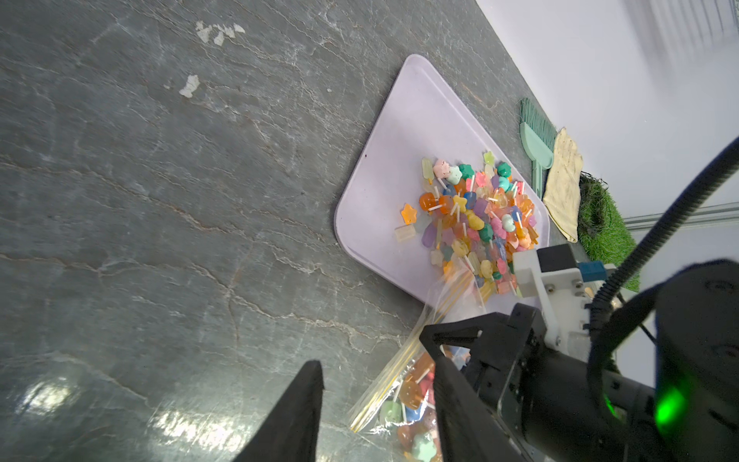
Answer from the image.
[request] Less than 22 cm from the camera: is that where the surface at x=472, y=14 is? Yes or no?
[reply] No.
[request] Which one is more in the foreground, the surface at x=201, y=438 or the surface at x=490, y=274?
[reply] The surface at x=201, y=438.
[request] need distance the surface at x=341, y=389 to the surface at x=203, y=224
Report lengths in cm.
[reply] 16.9 cm.
[request] In this picture, how far from the camera is the surface at x=341, y=389? Report lengths in cm.
[reply] 22.6 cm.
[request] Find the distance between the surface at x=203, y=224 and the camera. Report lengths in cm.
[reply] 18.6 cm.
[request] What's the z-distance of the surface at x=230, y=432 from the camera? Report lengths in cm.
[reply] 17.8 cm.
[request] Find the depth of the surface at x=174, y=57. Report lengths in cm.
[reply] 19.1 cm.
